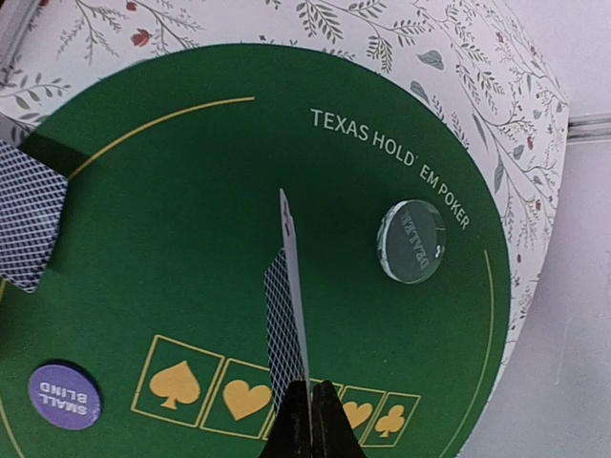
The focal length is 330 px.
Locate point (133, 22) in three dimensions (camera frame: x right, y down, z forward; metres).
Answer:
(-0.100, -0.118, 0.144)

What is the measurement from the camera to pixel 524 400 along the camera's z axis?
0.993 ft

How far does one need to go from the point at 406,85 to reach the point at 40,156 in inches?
9.68

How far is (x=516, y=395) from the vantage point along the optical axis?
31.2 cm

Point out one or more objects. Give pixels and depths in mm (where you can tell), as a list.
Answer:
- green poker mat [190, 190]: 165 mm
- clear dealer disc [412, 240]
- single card [286, 316]

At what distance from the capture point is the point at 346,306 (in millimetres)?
209

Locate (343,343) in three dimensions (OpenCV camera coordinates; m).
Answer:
(0.025, 0.079, 0.211)

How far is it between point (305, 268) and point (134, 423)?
0.148 metres

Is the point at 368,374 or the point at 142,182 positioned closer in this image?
the point at 142,182

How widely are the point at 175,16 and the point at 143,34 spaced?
0.87 inches

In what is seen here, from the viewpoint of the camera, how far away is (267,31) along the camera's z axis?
7.00 inches

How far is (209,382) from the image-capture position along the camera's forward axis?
175 mm

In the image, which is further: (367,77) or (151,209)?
(367,77)

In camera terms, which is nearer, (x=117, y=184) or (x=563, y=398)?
(x=117, y=184)

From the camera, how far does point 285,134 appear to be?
0.186m

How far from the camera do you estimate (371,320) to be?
21.9cm

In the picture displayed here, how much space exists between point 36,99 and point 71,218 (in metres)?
0.071

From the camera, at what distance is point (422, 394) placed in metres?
0.250
